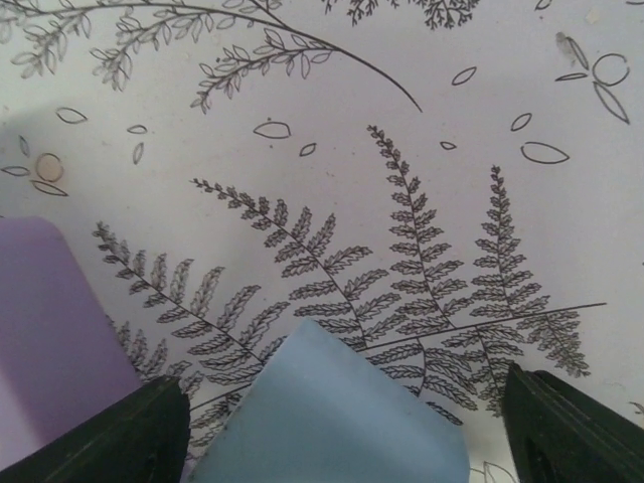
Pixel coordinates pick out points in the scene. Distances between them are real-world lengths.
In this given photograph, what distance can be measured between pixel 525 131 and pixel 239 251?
0.226 ft

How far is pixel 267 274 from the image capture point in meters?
0.103

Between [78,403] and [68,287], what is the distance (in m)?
0.028

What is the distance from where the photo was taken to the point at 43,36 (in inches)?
4.26

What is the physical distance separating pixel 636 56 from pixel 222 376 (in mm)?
115

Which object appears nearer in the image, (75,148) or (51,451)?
(51,451)

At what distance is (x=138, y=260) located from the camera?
10.9 centimetres

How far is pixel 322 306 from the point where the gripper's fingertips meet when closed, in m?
0.022

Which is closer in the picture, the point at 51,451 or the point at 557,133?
the point at 51,451

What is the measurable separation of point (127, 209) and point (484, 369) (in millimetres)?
93

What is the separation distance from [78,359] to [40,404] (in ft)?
0.047

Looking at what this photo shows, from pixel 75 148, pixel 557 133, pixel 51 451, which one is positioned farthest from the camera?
pixel 75 148

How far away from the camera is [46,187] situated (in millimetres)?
112

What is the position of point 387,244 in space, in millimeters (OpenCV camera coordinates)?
(15, 1, 97)

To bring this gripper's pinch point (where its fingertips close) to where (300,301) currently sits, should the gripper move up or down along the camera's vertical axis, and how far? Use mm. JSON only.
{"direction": "up", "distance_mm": 21}

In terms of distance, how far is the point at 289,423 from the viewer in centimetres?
8.6

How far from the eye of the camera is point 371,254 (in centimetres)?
9.8

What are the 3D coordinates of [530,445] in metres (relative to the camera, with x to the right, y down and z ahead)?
(0.043, 0.041, 0.085)

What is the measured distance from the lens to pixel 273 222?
10.1 centimetres

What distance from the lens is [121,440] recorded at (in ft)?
0.258

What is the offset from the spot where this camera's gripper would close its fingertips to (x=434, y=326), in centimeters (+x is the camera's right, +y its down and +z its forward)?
(1.8, -1.6, 0.1)

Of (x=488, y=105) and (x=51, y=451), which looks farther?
(x=488, y=105)

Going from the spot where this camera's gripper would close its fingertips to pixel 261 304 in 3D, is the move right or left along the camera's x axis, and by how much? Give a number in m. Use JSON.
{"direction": "left", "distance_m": 0.022}

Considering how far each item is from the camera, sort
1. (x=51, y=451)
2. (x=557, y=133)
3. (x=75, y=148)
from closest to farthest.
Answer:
(x=51, y=451), (x=557, y=133), (x=75, y=148)

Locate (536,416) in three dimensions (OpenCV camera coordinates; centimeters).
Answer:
(4.2, 3.4, 8.1)

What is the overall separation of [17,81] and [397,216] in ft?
0.326

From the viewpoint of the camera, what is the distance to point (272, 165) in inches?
3.95
